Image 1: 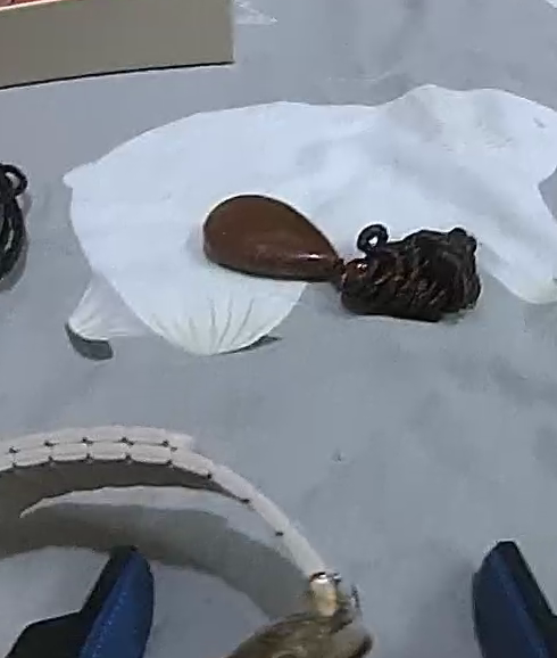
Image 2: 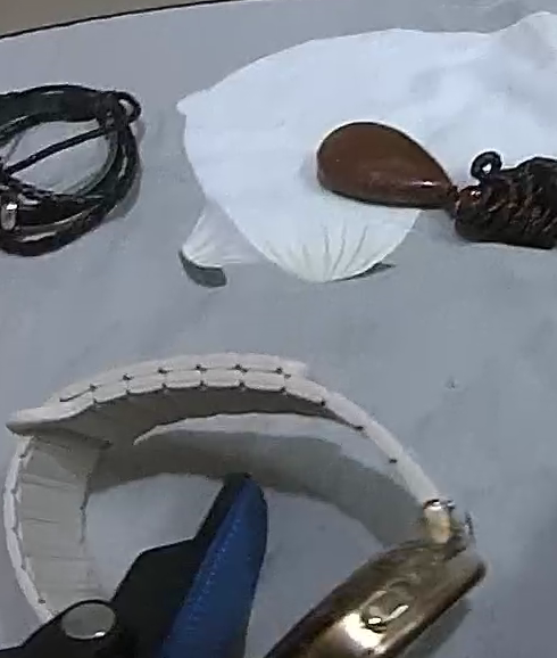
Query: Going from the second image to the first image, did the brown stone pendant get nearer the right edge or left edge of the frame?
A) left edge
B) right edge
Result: A)
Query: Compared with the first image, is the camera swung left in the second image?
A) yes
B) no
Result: A)
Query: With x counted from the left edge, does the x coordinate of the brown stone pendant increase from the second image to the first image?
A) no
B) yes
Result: A)
